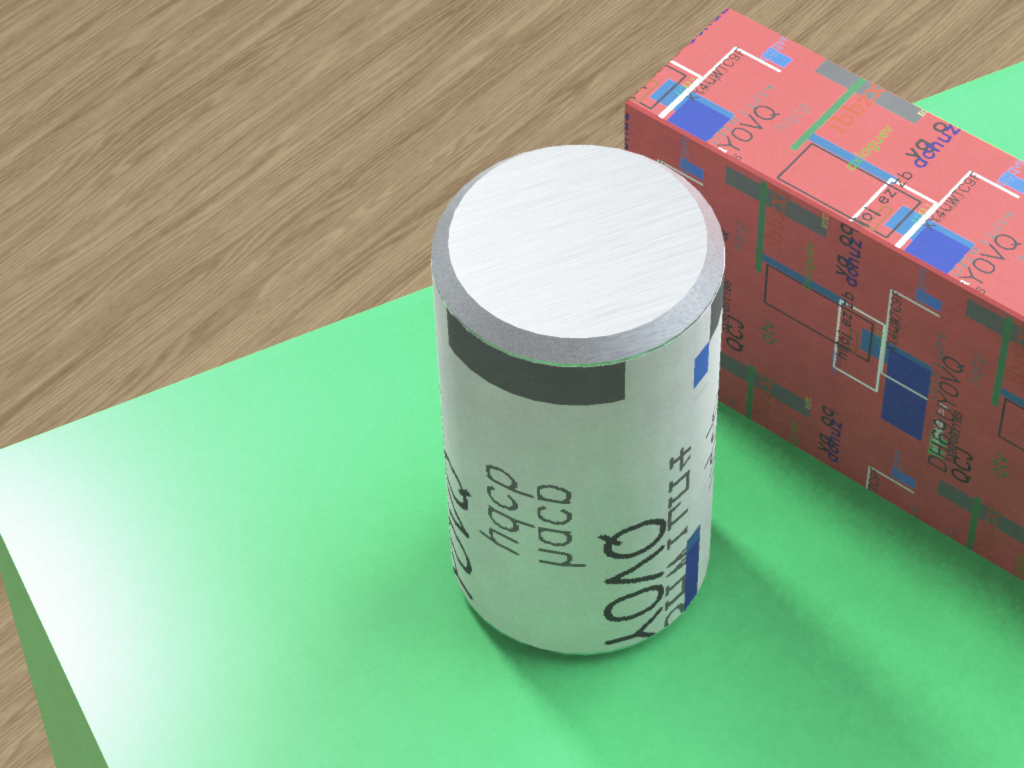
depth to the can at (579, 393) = 62.2 centimetres
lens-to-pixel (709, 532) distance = 70.7 centimetres
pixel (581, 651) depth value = 70.1 centimetres
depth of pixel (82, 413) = 239.6 centimetres
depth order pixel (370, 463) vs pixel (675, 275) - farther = Pixel (370, 463)
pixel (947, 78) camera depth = 262.3 centimetres
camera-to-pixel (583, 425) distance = 63.1 centimetres
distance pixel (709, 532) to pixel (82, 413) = 173.9 centimetres
